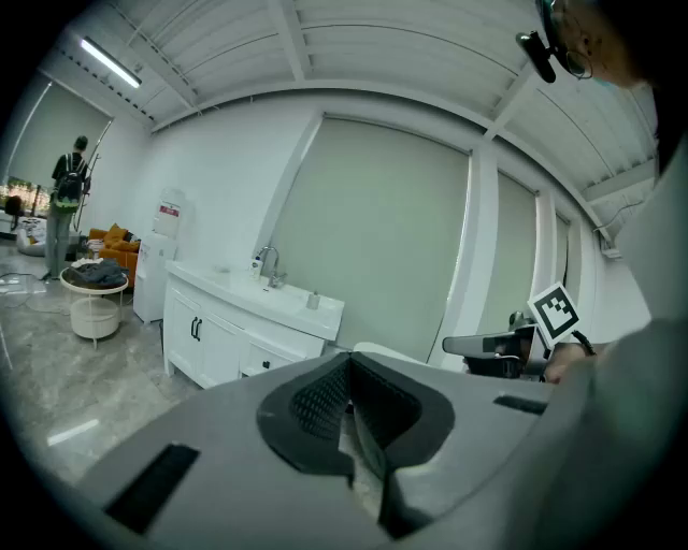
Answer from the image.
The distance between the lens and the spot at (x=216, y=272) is 92.1 centimeters.
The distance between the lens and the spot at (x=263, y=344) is 60.1 centimeters.
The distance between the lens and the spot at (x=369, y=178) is 124.6 centimeters.
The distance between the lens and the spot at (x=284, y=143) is 116.0 centimeters.
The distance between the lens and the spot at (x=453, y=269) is 115.0 centimeters.
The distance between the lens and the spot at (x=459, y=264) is 113.3 centimeters.
